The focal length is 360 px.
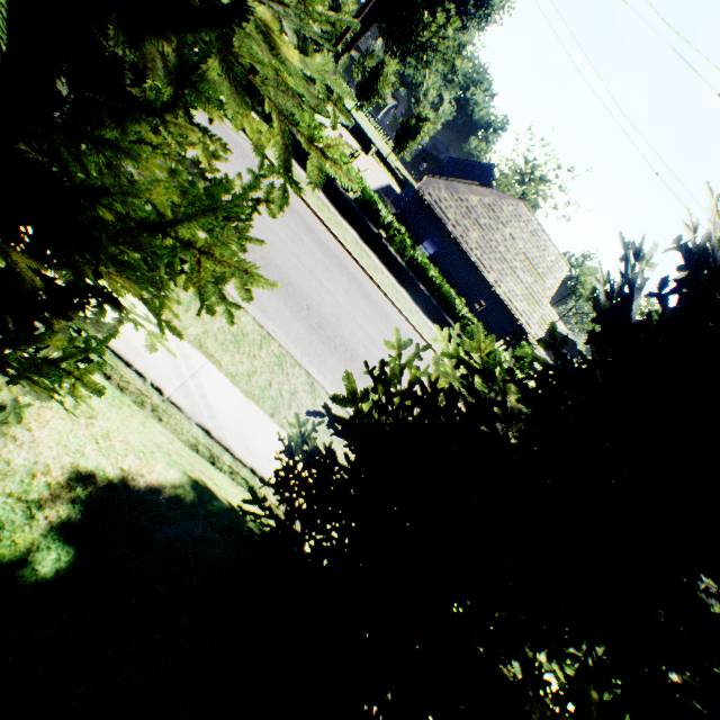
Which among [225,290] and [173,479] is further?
[225,290]

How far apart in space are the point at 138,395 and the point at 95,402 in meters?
1.21

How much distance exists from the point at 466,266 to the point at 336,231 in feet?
30.1

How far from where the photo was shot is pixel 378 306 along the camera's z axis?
1506cm

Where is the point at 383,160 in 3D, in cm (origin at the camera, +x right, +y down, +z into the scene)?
(285, -2465, 4444)

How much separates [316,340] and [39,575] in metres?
7.48

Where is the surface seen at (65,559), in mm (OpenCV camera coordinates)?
(-2357, 1600, 2885)

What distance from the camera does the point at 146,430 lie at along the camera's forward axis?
4.41 metres

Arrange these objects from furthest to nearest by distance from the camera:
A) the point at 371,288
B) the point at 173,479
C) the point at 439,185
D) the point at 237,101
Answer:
the point at 439,185
the point at 371,288
the point at 173,479
the point at 237,101

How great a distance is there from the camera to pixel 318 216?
50.7 ft

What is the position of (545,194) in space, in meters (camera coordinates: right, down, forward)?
(36.31, -32.55, 70.62)

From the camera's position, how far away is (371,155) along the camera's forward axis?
41281 millimetres

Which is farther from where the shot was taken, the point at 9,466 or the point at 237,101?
the point at 9,466

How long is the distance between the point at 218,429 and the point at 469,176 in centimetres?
6097

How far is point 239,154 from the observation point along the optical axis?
505 inches

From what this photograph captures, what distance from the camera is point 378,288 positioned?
1642cm

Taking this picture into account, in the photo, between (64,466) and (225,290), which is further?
(225,290)

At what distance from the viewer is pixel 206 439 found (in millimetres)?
5496

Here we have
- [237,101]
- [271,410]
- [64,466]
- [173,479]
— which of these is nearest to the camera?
[237,101]

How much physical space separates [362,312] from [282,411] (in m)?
7.05

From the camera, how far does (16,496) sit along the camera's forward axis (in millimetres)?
2904

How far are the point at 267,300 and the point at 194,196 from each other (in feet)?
24.7

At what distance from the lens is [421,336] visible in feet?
56.2
